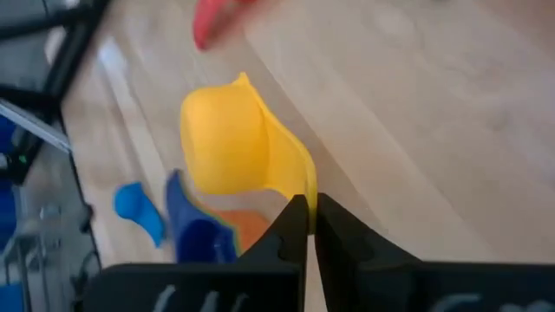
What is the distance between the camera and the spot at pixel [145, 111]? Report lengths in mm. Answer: 398 mm.
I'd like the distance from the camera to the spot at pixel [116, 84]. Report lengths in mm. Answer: 451 mm.
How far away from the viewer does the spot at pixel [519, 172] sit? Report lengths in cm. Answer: 16.2 cm.
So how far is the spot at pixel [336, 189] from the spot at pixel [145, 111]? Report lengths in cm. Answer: 30.6 cm.
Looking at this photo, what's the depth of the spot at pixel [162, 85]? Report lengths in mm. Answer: 376 mm.
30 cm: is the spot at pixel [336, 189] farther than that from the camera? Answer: No.
